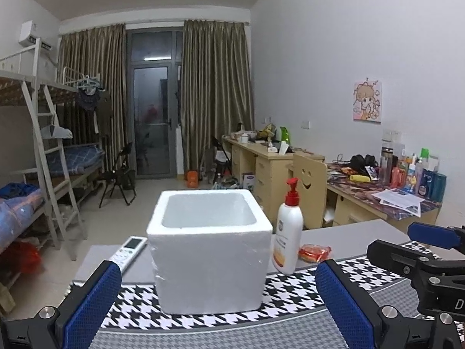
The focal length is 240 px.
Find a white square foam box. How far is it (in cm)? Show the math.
Location: (210, 240)
Edge pixels: (151, 252), (269, 251)
Apparent size = √((269 - 151)² + (252 - 251)²) = 118 px
Real size ≈ 16.7 cm
Depth = focal length · real size / apparent size = 240 · 16.7 / 118 = 34.0 cm
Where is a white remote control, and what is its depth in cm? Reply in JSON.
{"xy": [134, 245], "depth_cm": 53.7}
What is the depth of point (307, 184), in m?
1.316
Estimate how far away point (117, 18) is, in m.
2.926
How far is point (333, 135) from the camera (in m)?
1.855
